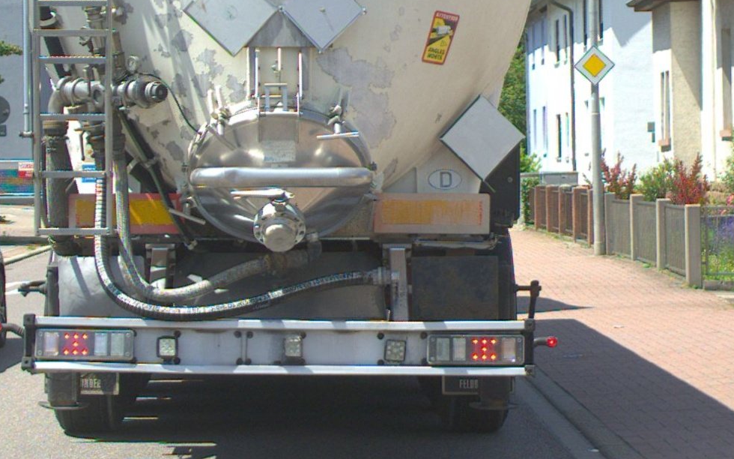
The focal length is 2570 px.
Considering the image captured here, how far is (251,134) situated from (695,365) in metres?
7.71

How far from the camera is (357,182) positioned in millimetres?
11232

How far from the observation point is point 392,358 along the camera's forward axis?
455 inches

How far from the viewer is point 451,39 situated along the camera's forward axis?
38.5ft

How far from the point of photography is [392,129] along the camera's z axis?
38.3 ft

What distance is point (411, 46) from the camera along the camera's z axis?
38.2ft

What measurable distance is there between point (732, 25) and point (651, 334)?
24.1 m

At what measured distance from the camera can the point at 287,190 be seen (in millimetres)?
11202

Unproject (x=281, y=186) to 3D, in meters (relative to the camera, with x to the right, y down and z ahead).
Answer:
(-0.37, -0.19, 11.13)

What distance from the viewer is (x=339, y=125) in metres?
11.4

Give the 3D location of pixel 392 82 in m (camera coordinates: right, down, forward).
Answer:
(0.12, -0.66, 11.61)

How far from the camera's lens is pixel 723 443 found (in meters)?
13.6

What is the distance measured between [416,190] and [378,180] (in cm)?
74

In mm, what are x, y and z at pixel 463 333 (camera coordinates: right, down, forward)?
(433, 462, 11498)

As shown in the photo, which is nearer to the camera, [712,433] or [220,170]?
[220,170]

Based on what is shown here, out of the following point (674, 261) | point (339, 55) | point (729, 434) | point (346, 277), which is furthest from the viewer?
point (674, 261)

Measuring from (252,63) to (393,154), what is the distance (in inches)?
32.1

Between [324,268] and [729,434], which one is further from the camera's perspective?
[729,434]

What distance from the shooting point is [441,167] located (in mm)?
12199

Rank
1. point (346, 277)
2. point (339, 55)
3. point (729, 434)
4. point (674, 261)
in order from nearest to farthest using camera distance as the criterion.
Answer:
point (339, 55) < point (346, 277) < point (729, 434) < point (674, 261)

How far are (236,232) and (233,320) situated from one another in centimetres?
53

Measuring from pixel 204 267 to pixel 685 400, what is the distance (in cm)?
491

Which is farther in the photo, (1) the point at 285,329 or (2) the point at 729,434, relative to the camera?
(2) the point at 729,434
